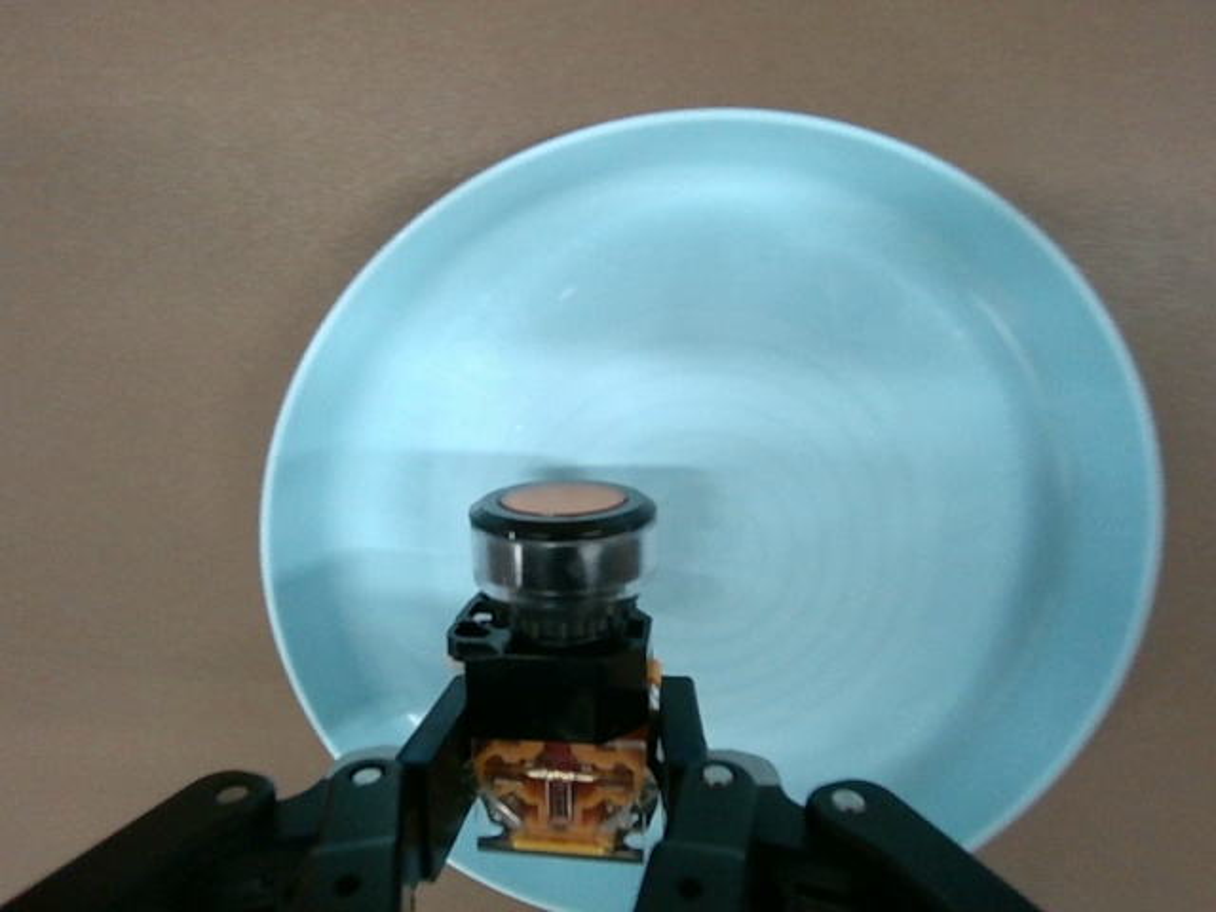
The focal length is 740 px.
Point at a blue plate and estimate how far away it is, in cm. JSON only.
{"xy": [770, 322], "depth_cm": 15.3}
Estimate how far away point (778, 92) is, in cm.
14.7
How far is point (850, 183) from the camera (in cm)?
14.0
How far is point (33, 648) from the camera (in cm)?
18.6
